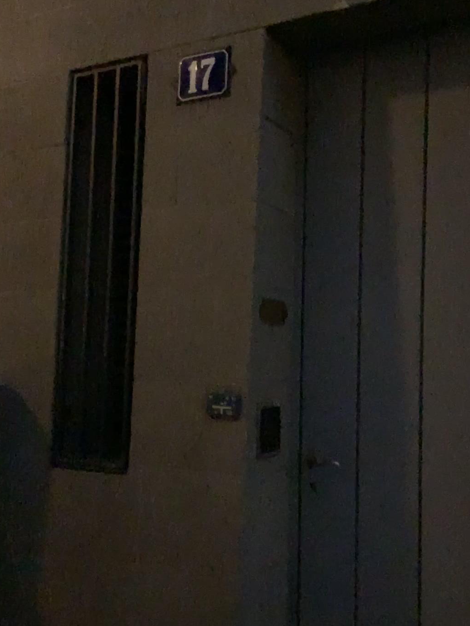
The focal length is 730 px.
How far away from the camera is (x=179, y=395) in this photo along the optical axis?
2.35 metres

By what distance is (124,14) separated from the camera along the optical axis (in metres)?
2.63

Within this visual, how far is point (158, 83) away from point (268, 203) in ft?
1.92

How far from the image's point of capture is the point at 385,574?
2.27 metres

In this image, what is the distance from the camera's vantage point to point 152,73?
2.54m

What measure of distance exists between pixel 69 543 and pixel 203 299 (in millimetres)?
981

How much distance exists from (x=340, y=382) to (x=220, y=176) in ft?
2.52

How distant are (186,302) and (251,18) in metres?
0.93

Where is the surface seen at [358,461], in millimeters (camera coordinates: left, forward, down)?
(-395, 2326, 476)

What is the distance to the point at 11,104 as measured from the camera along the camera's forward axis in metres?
2.90

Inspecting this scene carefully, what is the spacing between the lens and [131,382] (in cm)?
246

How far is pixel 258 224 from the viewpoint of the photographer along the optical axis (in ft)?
7.62

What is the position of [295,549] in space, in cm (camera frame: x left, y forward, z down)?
(-20, 239, 79)

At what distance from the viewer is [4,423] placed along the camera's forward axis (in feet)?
8.92

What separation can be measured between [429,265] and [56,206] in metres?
1.36

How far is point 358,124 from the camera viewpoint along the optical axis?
240 centimetres

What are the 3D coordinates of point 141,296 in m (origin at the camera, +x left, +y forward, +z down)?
(0.31, 2.46, -0.06)

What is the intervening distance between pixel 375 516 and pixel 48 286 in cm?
141
